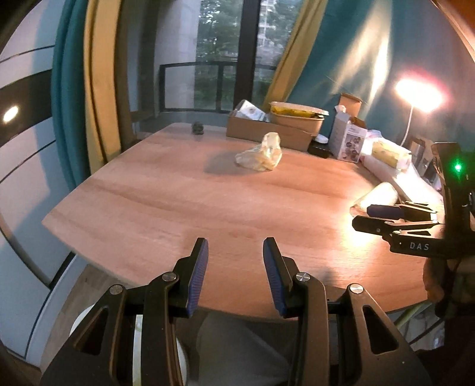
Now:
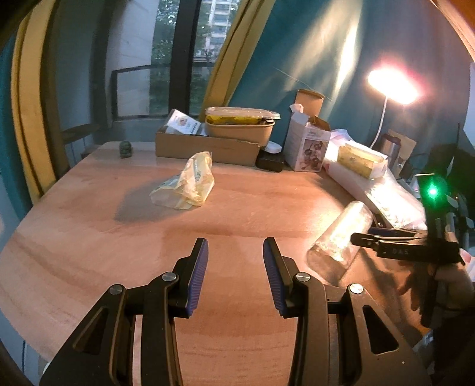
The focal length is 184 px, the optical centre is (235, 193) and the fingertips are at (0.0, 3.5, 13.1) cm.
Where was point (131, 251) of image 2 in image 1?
[223, 191]
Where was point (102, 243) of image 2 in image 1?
[196, 185]
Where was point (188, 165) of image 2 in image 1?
[265, 139]
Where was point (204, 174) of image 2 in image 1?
[275, 147]
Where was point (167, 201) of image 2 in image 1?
[247, 163]
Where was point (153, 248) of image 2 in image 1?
[240, 192]
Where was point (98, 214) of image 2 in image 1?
[186, 167]
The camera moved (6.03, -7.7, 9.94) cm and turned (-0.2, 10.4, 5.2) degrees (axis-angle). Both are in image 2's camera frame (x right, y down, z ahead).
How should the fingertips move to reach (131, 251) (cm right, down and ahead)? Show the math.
In image 1: (223, 191)
Lens distortion: too large to triangulate
Depth ≈ 20.7 cm
Right of the camera ≈ -13.9 cm
Down from the camera ≈ 7.7 cm
From the fingertips = (right, down, depth) - fingertips = (-13.9, 7.7, 20.7) - (0.0, 3.5, 13.1) = (-13.9, 4.2, 7.6) cm
If I closed now, would that point be between the fingertips? no
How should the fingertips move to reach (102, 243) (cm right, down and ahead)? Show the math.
In image 1: (196, 185)
Lens distortion: too large to triangulate
Depth ≈ 20.4 cm
Right of the camera ≈ -19.0 cm
Down from the camera ≈ 7.2 cm
From the fingertips = (right, down, depth) - fingertips = (-19.0, 7.2, 20.4) - (0.0, 3.5, 13.1) = (-19.0, 3.7, 7.3) cm
If I closed now, would that point be between the fingertips? no
